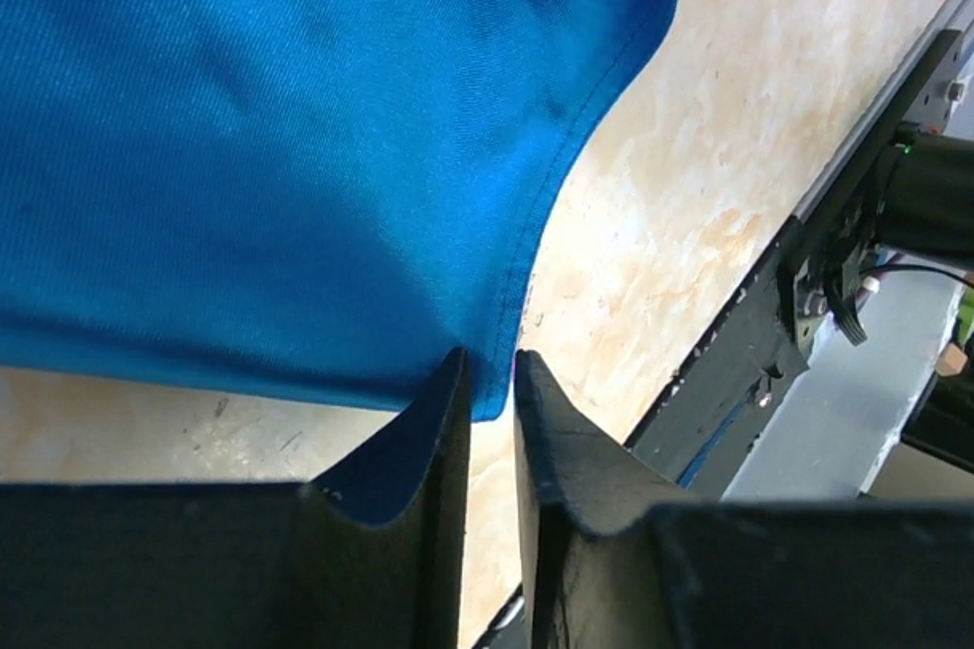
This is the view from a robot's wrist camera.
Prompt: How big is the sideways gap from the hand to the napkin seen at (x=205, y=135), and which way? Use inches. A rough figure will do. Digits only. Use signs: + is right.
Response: -2

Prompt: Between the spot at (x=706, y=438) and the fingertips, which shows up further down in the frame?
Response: the spot at (x=706, y=438)

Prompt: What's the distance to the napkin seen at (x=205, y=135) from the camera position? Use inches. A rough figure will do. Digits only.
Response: 4

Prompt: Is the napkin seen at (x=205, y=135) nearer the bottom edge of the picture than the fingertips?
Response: no

